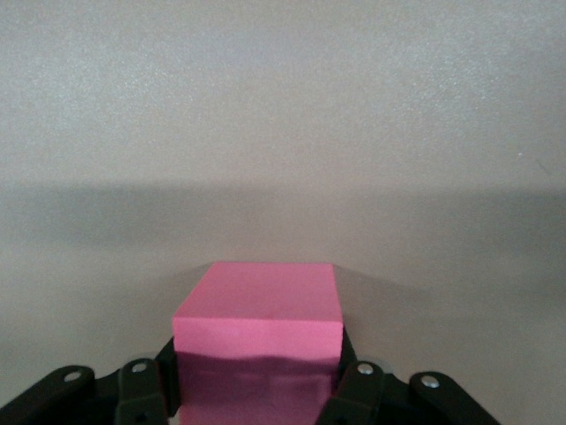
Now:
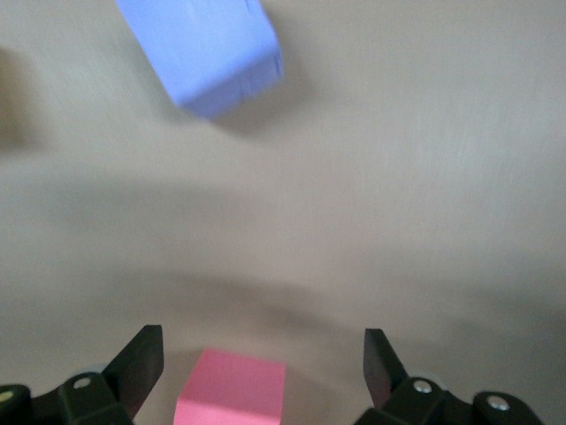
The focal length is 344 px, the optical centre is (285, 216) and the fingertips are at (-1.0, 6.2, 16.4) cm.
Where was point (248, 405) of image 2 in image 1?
[287, 311]
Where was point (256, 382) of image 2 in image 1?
[294, 290]
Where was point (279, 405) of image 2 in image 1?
[334, 306]
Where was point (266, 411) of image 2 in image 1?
[317, 314]
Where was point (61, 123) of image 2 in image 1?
out of view
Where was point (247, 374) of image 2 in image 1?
[278, 283]
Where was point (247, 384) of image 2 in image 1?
[279, 293]
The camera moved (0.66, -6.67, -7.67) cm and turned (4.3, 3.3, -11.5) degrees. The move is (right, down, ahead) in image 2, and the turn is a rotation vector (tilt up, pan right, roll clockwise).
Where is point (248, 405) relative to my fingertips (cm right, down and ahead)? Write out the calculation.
Match in image 1: (287, 311)
Lens distortion: small
With the camera's turn undone = (287, 311) rotated by (-4.3, -3.3, 11.5) degrees = (245, 336)
Disparity in y = 336 - 405 = -69 px
Pixels from centre = 336 - 216 = 120 px
Depth = (focal length × move down - pixels from centre × move ahead) / disparity = (344 × (-6.67) - 120 × (-7.67)) / (-69) = (-2294.48 - (-920.4)) / (-69) = -1374.08 / (-69) = 19.9 cm
Right of the camera ≈ -2.2 cm
Down from the camera ≈ 11.1 cm
Offset = (right, down, depth) - fingertips = (-2.2, 11.1, 19.9) - (-1.0, 6.2, 16.4) = (-1.2, 4.9, 3.5) cm
Would closing now pinch that exact spot? no
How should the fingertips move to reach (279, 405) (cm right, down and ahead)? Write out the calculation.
Match in image 1: (334, 306)
Lens distortion: small
With the camera's turn undone = (334, 306) rotated by (-4.3, -3.3, 11.5) degrees = (293, 340)
Disparity in y = 340 - 405 = -65 px
Pixels from centre = 340 - 216 = 124 px
Depth = (focal length × move down - pixels from centre × move ahead) / disparity = (344 × (-6.67) - 124 × (-7.67)) / (-65) = (-2294.48 - (-951.08)) / (-65) = -1343.4 / (-65) = 20.7 cm
Right of the camera = (x - centre x) × depth / focal length = (279 - 285) × 20.7 / 344 = -0.4 cm
Down from the camera = (y - centre y) × depth / focal length = (405 - 216) × 20.7 / 344 = 11.4 cm
Offset = (right, down, depth) - fingertips = (-0.4, 11.4, 20.7) - (-1.0, 6.2, 16.4) = (0.6, 5.2, 4.3) cm
Would closing now pinch that exact spot? no
